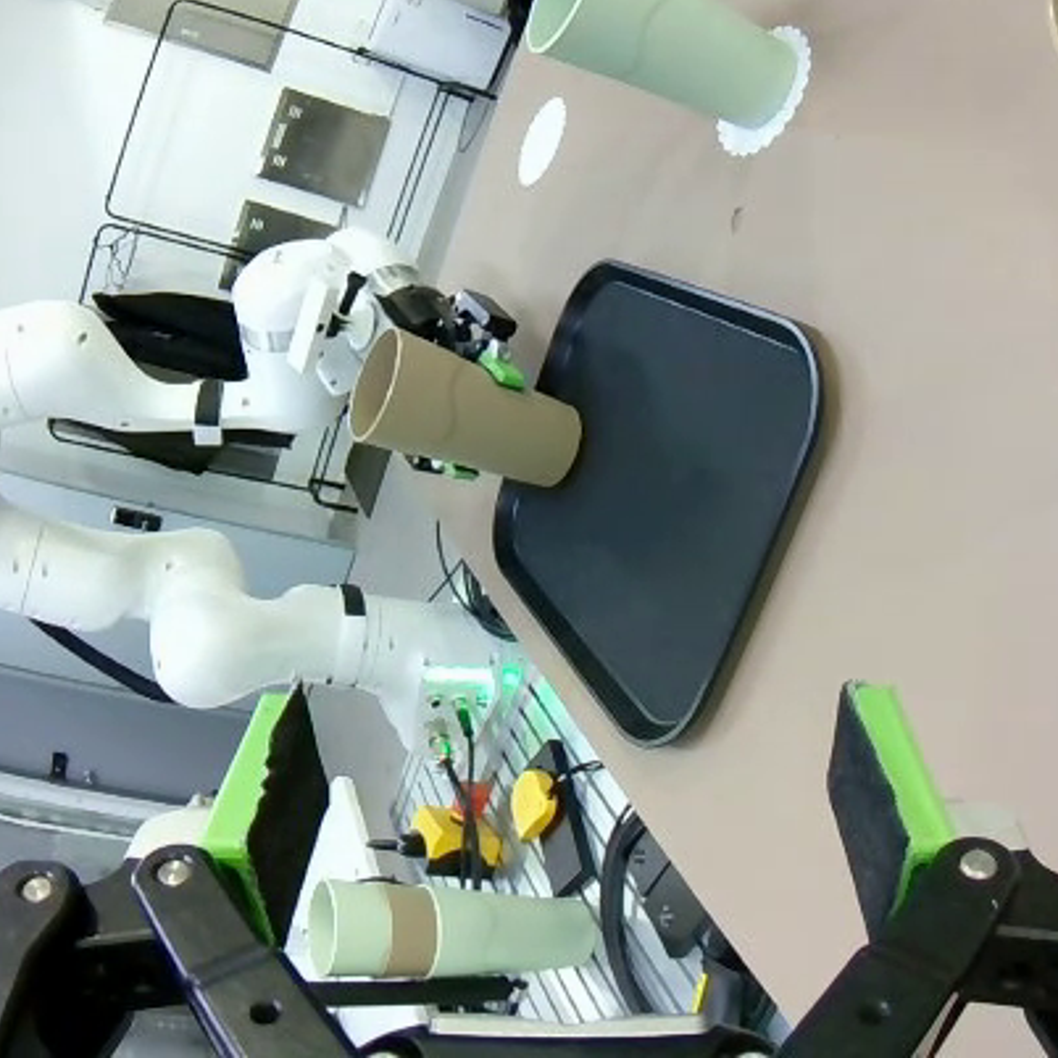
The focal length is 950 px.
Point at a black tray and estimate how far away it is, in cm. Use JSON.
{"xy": [640, 559], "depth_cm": 61.4}
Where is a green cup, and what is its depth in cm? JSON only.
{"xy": [611, 17], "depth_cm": 50.9}
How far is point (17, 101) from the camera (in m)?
3.548
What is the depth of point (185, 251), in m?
4.006
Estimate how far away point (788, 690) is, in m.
0.465
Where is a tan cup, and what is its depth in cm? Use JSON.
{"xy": [425, 401], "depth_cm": 65.2}
